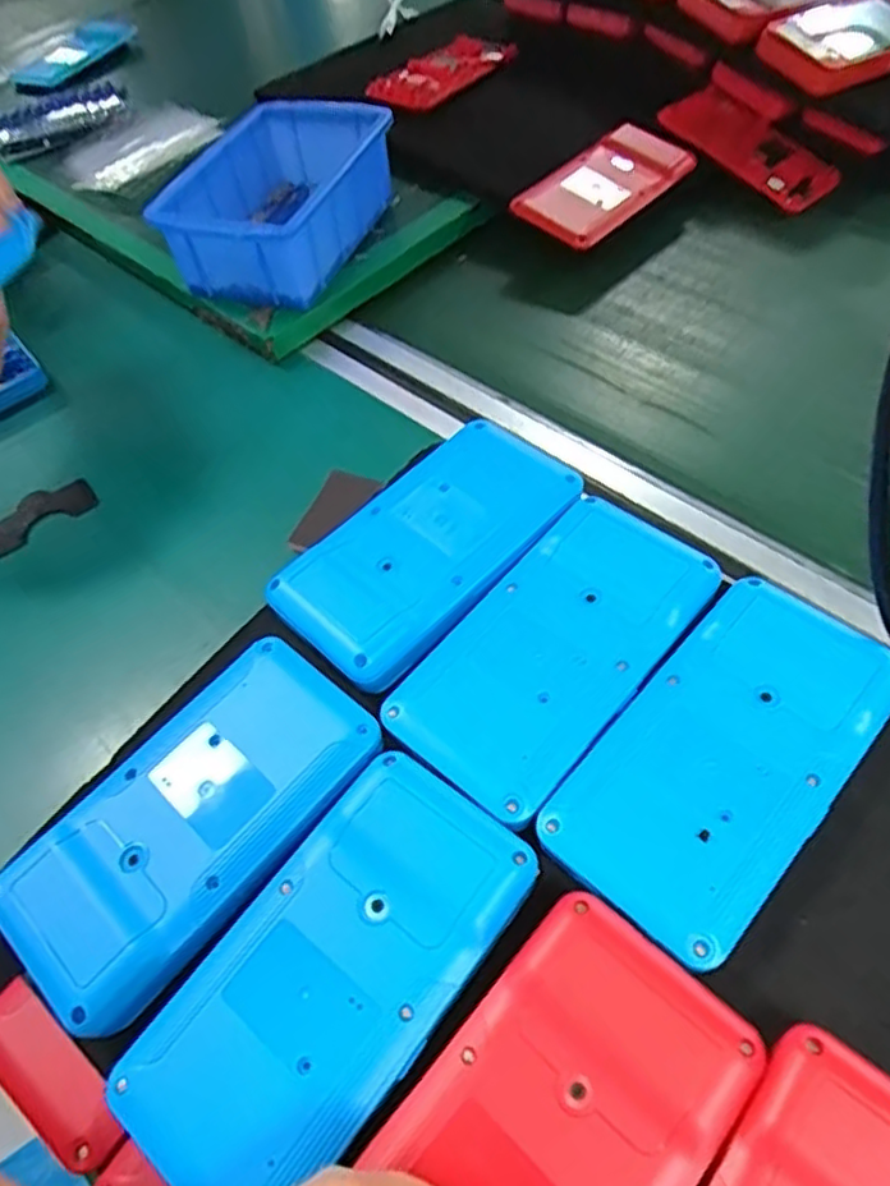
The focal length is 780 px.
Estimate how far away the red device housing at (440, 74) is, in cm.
58.5
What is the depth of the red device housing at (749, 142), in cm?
51.5
